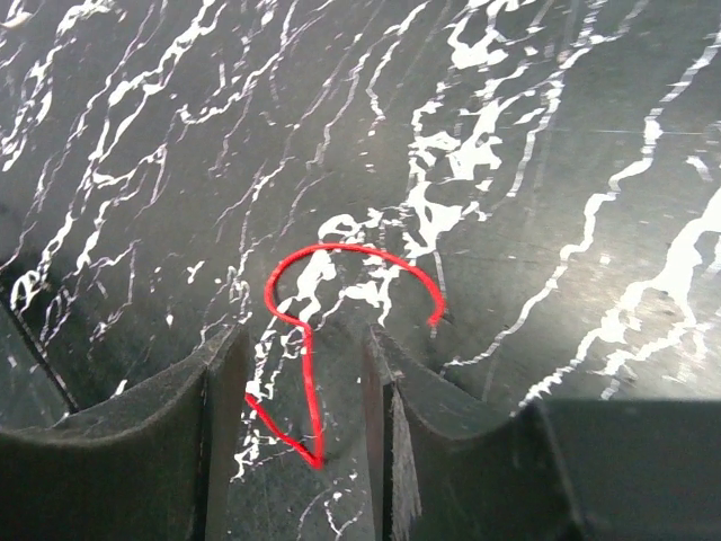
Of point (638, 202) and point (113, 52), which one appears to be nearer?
point (638, 202)

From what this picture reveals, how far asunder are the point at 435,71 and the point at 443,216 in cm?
7.7

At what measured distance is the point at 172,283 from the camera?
300 millimetres

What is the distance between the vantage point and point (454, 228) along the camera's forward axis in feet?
0.774

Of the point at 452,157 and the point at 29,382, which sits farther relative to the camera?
the point at 29,382

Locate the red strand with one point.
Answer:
[309,372]

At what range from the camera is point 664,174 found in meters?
0.206

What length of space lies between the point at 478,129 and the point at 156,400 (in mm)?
203

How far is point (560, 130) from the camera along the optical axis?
0.224m

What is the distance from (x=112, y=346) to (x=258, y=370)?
0.390 ft

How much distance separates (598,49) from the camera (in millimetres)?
223

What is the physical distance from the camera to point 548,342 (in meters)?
0.213

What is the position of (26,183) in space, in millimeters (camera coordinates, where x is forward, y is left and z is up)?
(379, 273, 71)

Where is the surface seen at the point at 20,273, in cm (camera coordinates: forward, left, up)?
(36.4, 26.7, -0.2)

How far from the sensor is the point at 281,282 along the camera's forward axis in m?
0.269

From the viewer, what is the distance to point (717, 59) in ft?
0.672

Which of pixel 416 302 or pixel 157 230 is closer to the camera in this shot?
pixel 416 302
